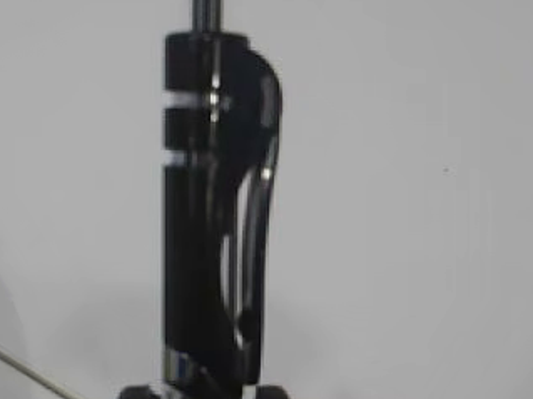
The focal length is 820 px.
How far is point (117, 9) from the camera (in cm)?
47.0
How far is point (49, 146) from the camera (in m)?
0.390
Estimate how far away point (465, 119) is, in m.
0.421
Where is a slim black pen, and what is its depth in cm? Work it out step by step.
Pixel: (223, 112)
Edge pixels: (164, 292), (262, 295)
Apparent span = √((262 - 164)² + (295 - 292)²) = 98 px
Real span ≈ 1.3 cm
Depth = focal length × real span / apparent span = 820 × 1.3 / 98 = 10.9 cm
